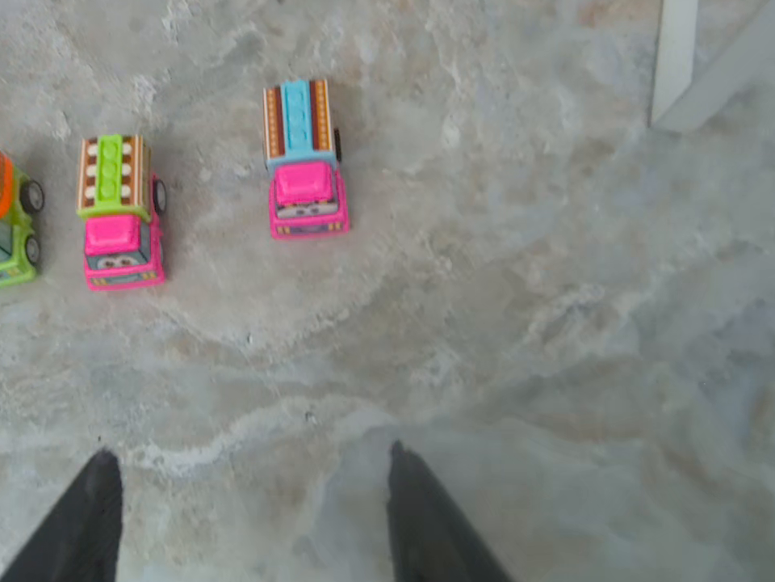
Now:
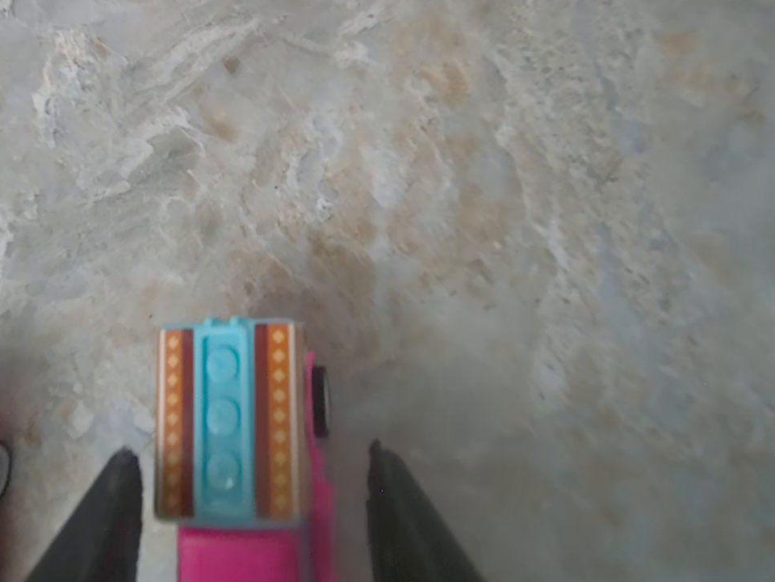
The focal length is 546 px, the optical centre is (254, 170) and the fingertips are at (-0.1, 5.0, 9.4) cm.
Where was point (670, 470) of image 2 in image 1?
[508, 165]
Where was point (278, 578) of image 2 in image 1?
[325, 179]
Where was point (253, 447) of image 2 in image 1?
[311, 126]
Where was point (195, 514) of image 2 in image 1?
[285, 154]
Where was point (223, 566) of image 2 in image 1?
[298, 175]
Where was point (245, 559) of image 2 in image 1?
[308, 172]
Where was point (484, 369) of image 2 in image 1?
[419, 131]
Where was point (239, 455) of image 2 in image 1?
[304, 130]
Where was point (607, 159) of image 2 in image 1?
[480, 34]
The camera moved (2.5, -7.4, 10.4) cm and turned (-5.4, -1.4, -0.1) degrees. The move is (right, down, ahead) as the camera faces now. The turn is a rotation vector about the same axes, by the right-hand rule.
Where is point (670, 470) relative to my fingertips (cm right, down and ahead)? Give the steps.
Match in image 1: (508, 165)
Lens distortion: small
Corrected for the turn = (508, 165) rotated by (5.4, 1.4, 0.1) degrees = (526, 113)
Shift in y = 113 - 470 = -357 px
Pixels from centre = 113 - 170 = -57 px
Depth = (focal length × move down - pixels from centre × move ahead) / shift = (546 × (-7.4) - (-57) × 10.4) / (-357) = (-4040.4 - (-592.8)) / (-357) = -3447.6 / (-357) = 9.7 cm
Right of the camera ≈ 7.4 cm
Down from the camera ≈ 5.0 cm
Offset = (right, down, depth) - fingertips = (7.4, 5.0, 9.7) - (-0.1, 5.0, 9.4) = (7.5, 0.0, 0.3) cm
Between the fingers? no
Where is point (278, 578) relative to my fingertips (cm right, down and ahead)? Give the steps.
Match in image 1: (325, 179)
Lens distortion: small
Corrected for the turn = (325, 179) rotated by (5.4, 1.4, 0.1) degrees = (339, 128)
Shift in y = 128 - 578 = -450 px
Pixels from centre = 128 - 170 = -42 px
Depth = (focal length × move down - pixels from centre × move ahead) / shift = (546 × (-7.4) - (-42) × 10.4) / (-450) = (-4040.4 - (-436.8)) / (-450) = -3603.6 / (-450) = 8.0 cm
Right of the camera ≈ 0.4 cm
Down from the camera ≈ 5.6 cm
Offset = (right, down, depth) - fingertips = (0.4, 5.6, 8.0) - (-0.1, 5.0, 9.4) = (0.5, 0.6, -1.4) cm
Between the fingers? yes
